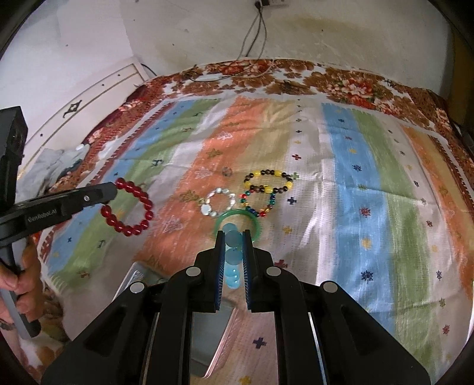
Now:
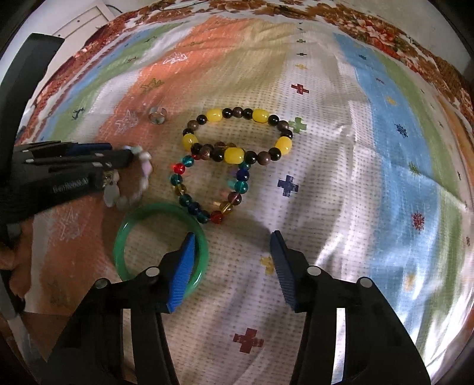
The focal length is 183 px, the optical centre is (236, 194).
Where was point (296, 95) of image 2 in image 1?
[294, 161]
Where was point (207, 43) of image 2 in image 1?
[241, 125]
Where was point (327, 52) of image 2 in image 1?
[315, 126]
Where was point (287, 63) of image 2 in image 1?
[290, 141]
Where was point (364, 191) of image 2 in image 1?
[328, 201]
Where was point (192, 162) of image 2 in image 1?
[249, 193]
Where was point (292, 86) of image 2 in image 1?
[292, 156]
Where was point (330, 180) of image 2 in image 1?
[310, 197]
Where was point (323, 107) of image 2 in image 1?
[307, 165]
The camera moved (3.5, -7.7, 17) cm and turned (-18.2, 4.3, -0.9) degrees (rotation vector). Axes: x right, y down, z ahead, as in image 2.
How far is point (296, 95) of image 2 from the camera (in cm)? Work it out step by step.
Match in image 1: (294, 161)
Lens distortion: too large to triangulate
Depth by eye: about 16.1 cm
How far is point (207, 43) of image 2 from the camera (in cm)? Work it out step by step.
Match in image 1: (241, 125)
Lens distortion: too large to triangulate
Depth by eye: about 23.4 cm
